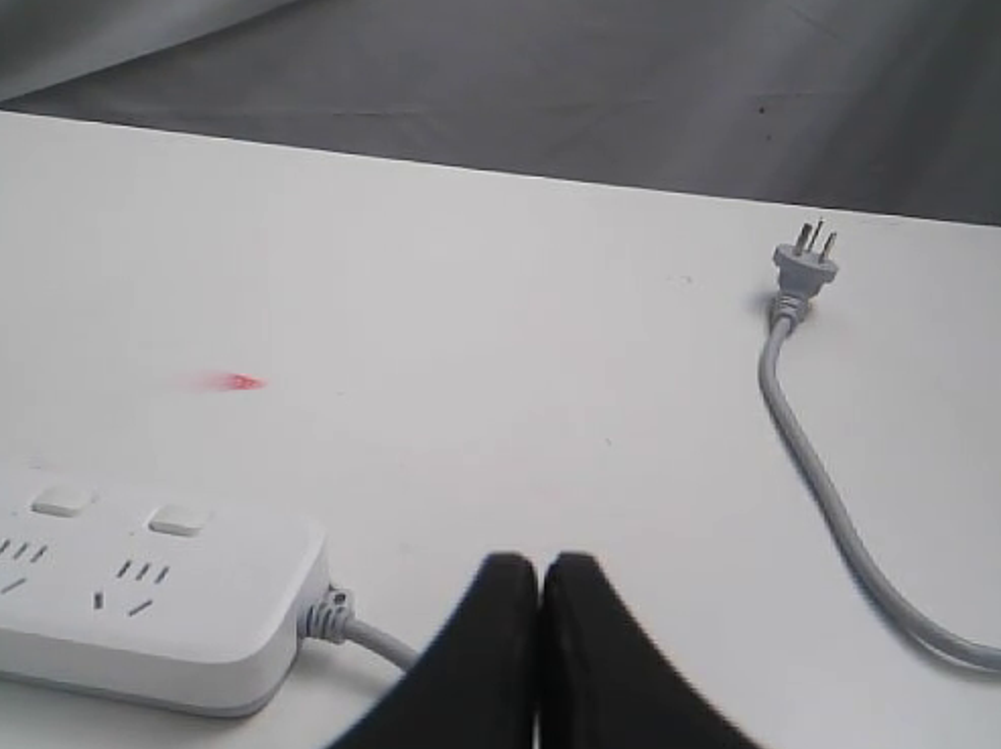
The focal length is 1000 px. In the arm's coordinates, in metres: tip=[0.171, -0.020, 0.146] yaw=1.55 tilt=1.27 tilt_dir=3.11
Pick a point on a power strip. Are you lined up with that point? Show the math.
Power strip: pixel (124, 591)
Going straight down, the gripper lands: below the picture
Error right in the picture ~ -0.115 m
Error up in the picture ~ 0.131 m
Picture right, in the arm's axes = (cos(yaw), sin(yaw)) = (cos(1.55), sin(1.55)) = (0.021, 1.000)
Picture up, in the arm's axes = (-sin(yaw), cos(yaw)) = (-1.000, 0.021)
Move = error right * picture right + error up * picture up = -0.115 * (0.021, 1.000) + 0.131 * (-1.000, 0.021) = (-0.133, -0.112) m
New position = tip + move = (0.171, -0.020) + (-0.133, -0.112) = (0.038, -0.132) m
Distance to move = sqrt((-0.133)**2 + (-0.112)**2) = 0.174 m
Lined up (within 0.02 m)? 0.174 >= 0.02, so no
